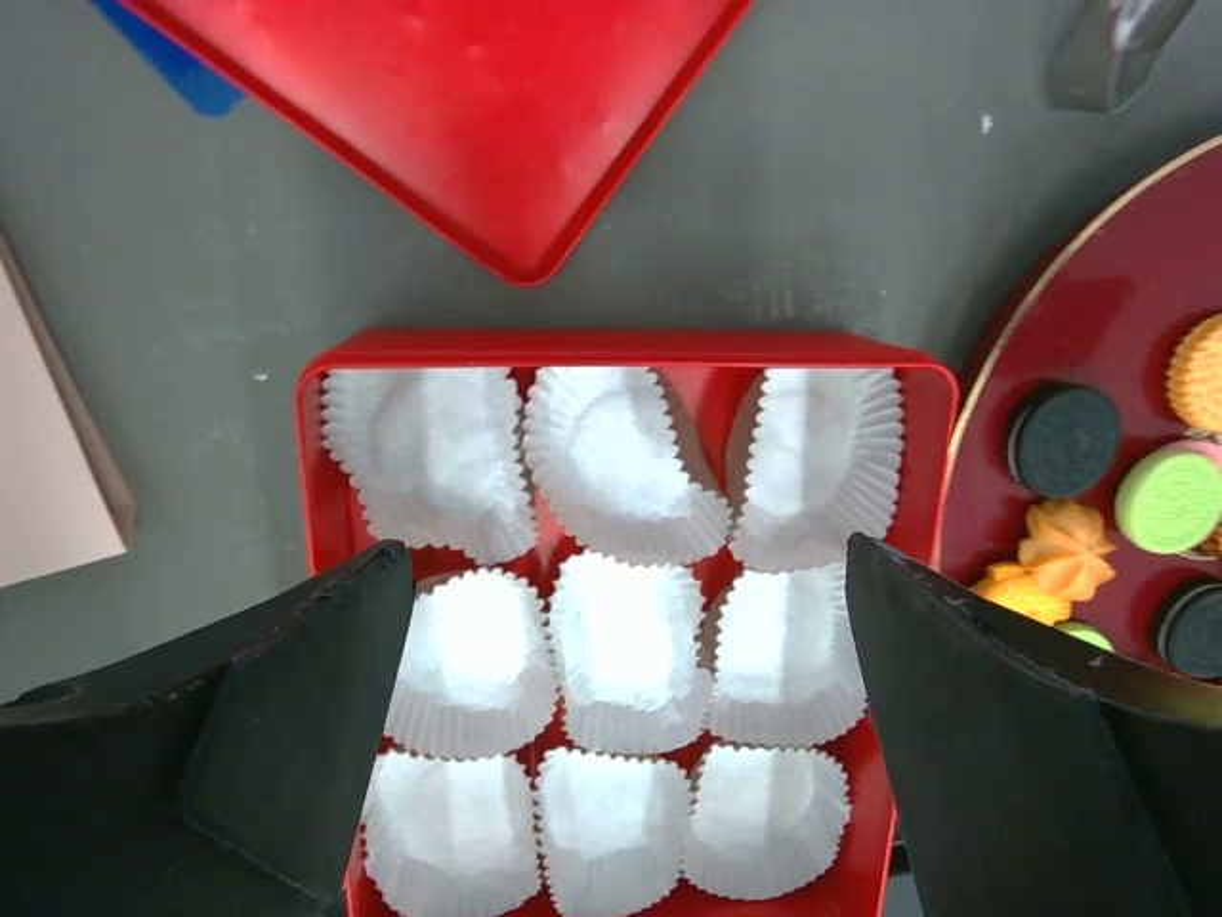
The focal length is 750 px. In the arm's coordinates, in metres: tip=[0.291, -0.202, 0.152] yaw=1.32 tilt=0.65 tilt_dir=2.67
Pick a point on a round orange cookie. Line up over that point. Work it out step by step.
Round orange cookie: pixel (1190, 390)
Where the gripper would land: (570, 429)
Offset right in the picture ≈ 0.248 m
Offset up in the picture ≈ 0.010 m
Picture right, in the arm's axes = (cos(yaw), sin(yaw)) = (cos(1.32), sin(1.32)) = (0.248, 0.969)
Picture up, in the arm's axes = (-sin(yaw), cos(yaw)) = (-0.969, 0.248)
Move = offset right * picture right + offset up * picture up = 0.248 * (0.248, 0.969) + 0.010 * (-0.969, 0.248) = (0.052, 0.243) m
Target = tip + move = (0.291, -0.202) + (0.052, 0.243) = (0.343, 0.041) m
Distance to move = sqrt(0.052^2 + 0.243^2) = 0.249 m
Lined up to begin with (within 0.02 m)? 0.249 >= 0.02, so no
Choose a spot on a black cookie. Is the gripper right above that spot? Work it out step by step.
Black cookie: pixel (1062, 447)
Where the gripper would land: (570, 429)
Offset right in the picture ≈ 0.195 m
Offset up in the picture ≈ -0.012 m
Picture right, in the arm's axes = (cos(yaw), sin(yaw)) = (cos(1.32), sin(1.32)) = (0.248, 0.969)
Picture up, in the arm's axes = (-sin(yaw), cos(yaw)) = (-0.969, 0.248)
Move = offset right * picture right + offset up * picture up = 0.195 * (0.248, 0.969) + (-0.012) * (-0.969, 0.248) = (0.060, 0.186) m
Target = tip + move = (0.291, -0.202) + (0.060, 0.186) = (0.351, -0.016) m
Distance to move = sqrt(0.060^2 + 0.186^2) = 0.195 m
Lined up (within 0.02 m)? 0.195 >= 0.02, so no
